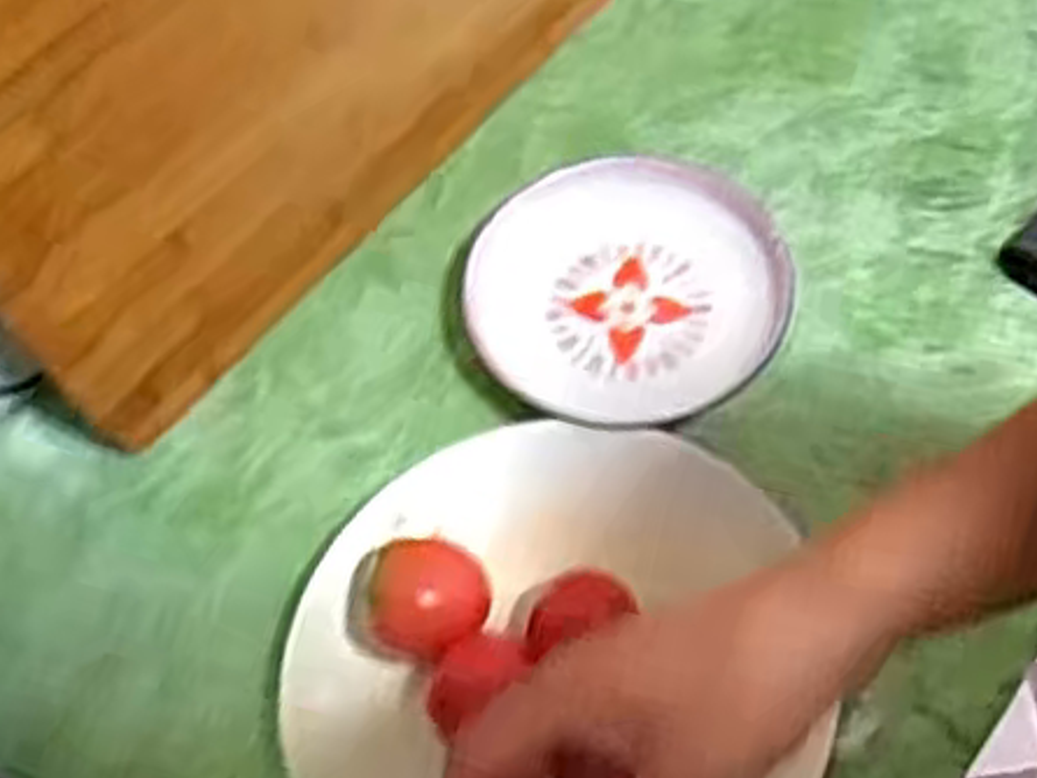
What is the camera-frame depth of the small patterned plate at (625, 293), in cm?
82.6
